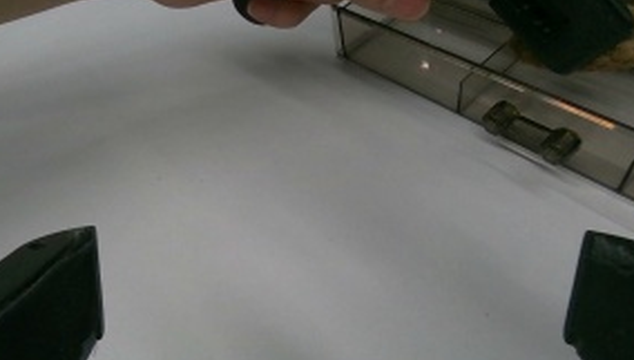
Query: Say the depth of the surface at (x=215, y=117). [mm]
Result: 251
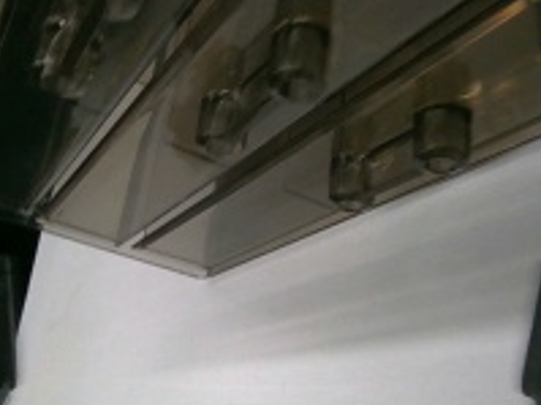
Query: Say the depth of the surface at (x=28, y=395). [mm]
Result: 439
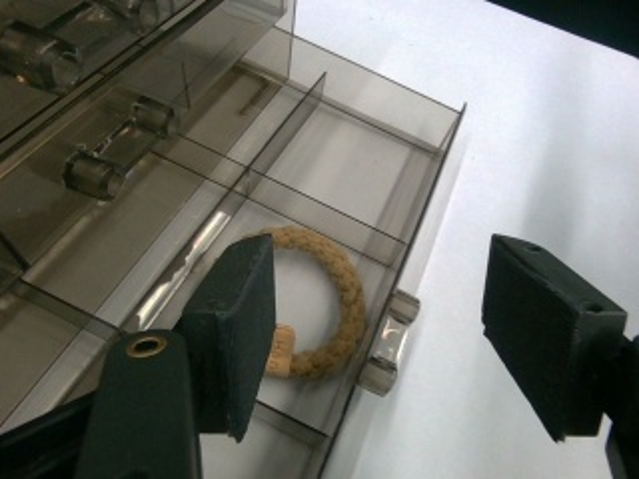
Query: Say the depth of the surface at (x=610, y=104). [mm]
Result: 259
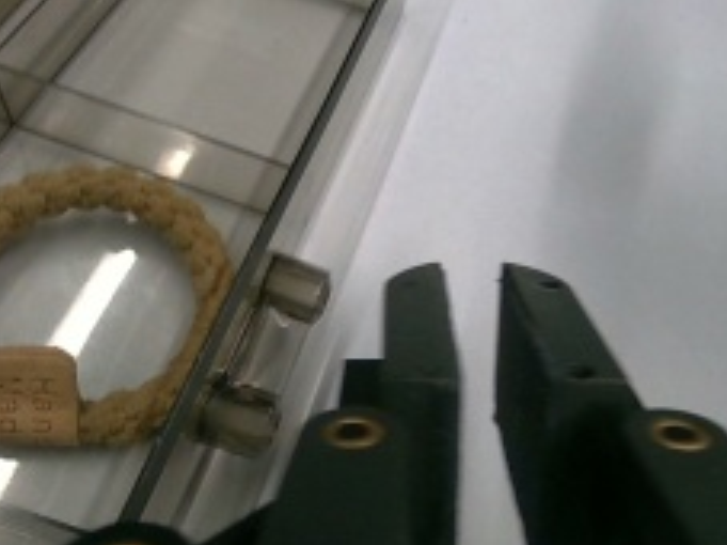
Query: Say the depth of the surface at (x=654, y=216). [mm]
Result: 163
